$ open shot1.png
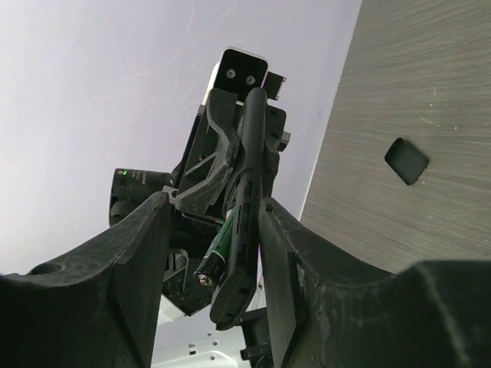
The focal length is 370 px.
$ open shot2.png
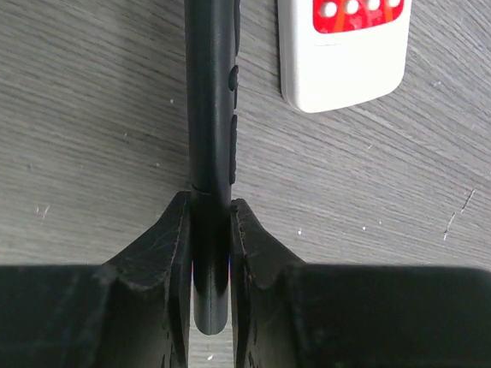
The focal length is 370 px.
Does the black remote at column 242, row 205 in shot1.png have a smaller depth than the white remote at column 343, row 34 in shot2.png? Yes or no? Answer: No.
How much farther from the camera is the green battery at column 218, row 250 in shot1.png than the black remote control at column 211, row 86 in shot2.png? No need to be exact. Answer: 2 inches.
